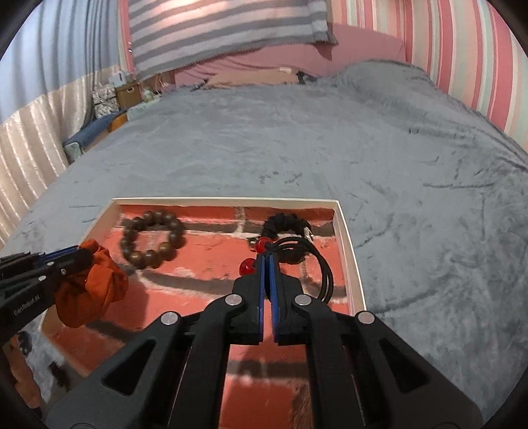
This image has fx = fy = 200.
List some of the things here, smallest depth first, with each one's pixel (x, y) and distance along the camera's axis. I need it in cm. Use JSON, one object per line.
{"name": "brown bead bracelet", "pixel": [167, 250], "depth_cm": 21.2}
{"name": "black scrunchie", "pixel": [280, 222], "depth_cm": 23.2}
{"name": "red brick-pattern tray", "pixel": [249, 228], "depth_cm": 25.1}
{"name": "pink pillow", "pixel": [254, 53], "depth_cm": 124.9}
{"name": "brown box", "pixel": [128, 95], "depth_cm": 148.3}

